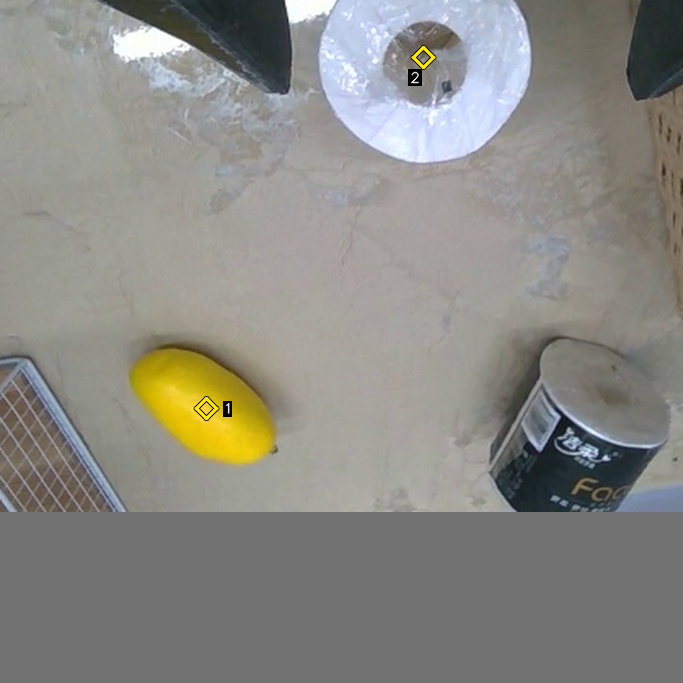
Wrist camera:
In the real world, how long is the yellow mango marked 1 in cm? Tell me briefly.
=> 11.4 centimetres.
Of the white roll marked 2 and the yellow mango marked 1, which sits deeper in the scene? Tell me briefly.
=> The yellow mango, by depth.
